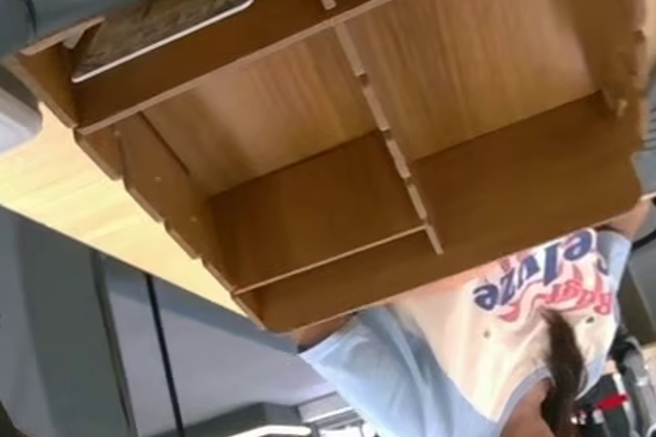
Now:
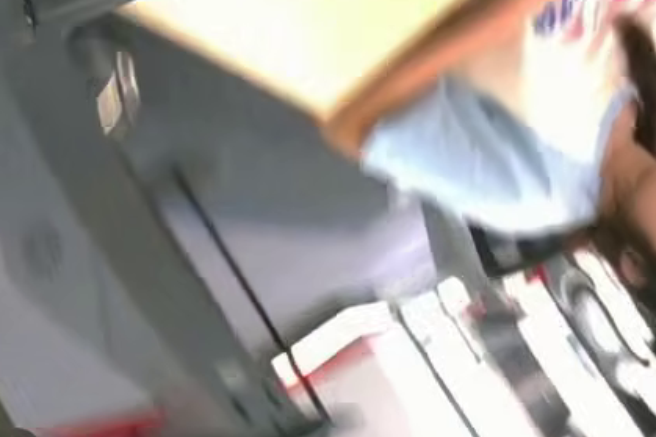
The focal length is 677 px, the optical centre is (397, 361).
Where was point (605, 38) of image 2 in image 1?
[534, 326]
